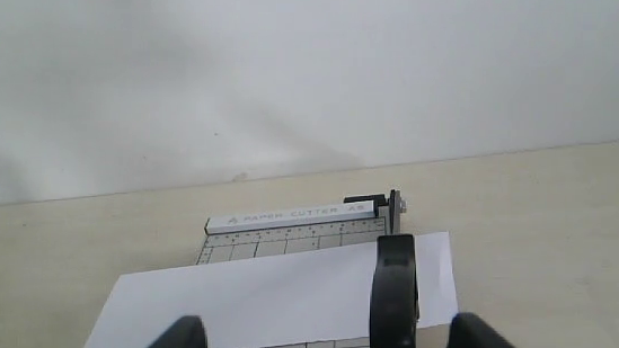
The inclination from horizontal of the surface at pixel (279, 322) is 0°.
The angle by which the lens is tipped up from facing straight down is 60°.
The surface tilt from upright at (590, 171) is 90°.
